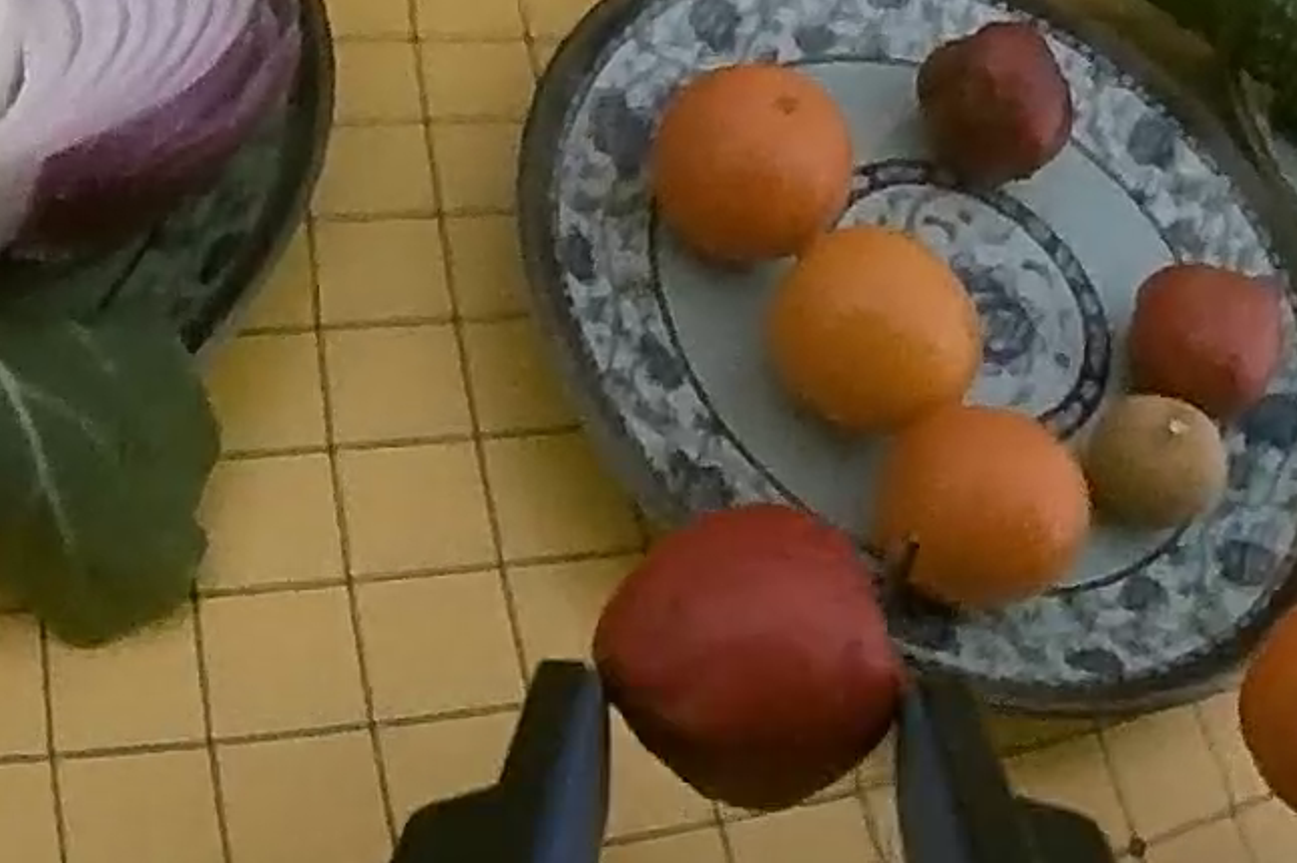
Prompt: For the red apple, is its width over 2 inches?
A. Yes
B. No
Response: B. No

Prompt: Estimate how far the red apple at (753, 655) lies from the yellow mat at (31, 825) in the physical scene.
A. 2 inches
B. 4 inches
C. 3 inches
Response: B. 4 inches

